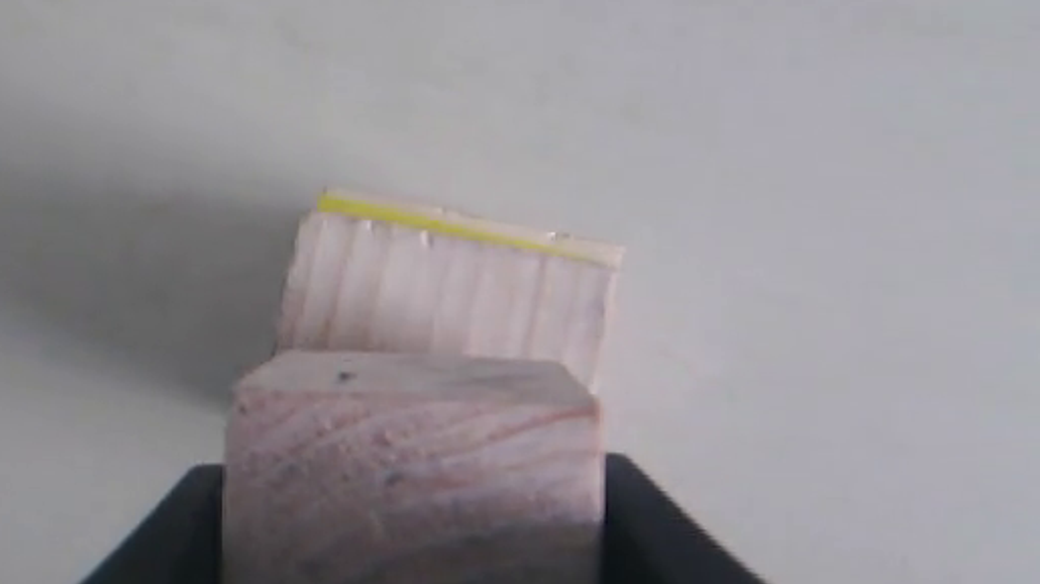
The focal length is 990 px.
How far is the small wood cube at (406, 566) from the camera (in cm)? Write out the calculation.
Real size ≈ 3.7 cm
Opposite edges: (225, 559), (596, 574)
Size in the image = √((596 − 225)² + (574 − 559)²) = 371 px
Depth = focal length × real size ÷ size in the image = 990 × 3.7 ÷ 371 = 9.9 cm
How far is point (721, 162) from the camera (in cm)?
33.7
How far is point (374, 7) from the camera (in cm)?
34.9
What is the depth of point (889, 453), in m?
0.326
